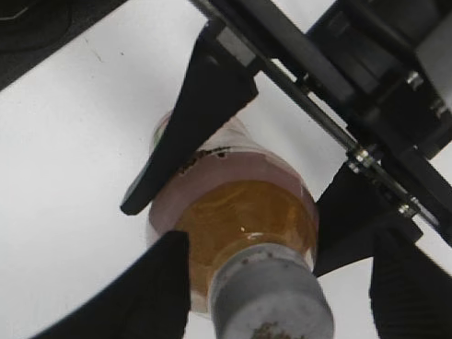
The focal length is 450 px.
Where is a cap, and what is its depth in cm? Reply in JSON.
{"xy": [272, 319], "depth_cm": 10.7}
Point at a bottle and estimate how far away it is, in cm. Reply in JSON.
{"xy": [244, 206], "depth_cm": 14.2}
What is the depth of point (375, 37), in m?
0.134
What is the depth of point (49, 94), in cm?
28.5
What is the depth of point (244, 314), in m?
0.104
